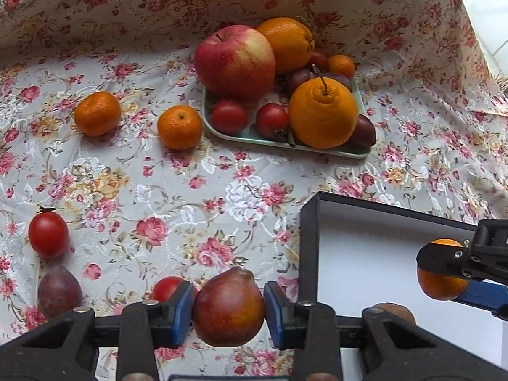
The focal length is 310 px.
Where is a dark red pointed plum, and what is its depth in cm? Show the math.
Pixel: (228, 308)
Edges: (212, 278), (243, 344)
Size in pixels = √((243 − 212)² + (344 − 278)²) = 73 px
Physical size ≈ 3.0 cm
Distance = focal length × physical size ÷ size in pixels = 310 × 3.0 ÷ 73 = 12.7 cm
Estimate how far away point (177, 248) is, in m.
0.245
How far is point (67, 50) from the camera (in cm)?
30.1
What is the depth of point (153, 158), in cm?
27.0
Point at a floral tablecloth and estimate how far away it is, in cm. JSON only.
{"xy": [153, 194], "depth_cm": 25.8}
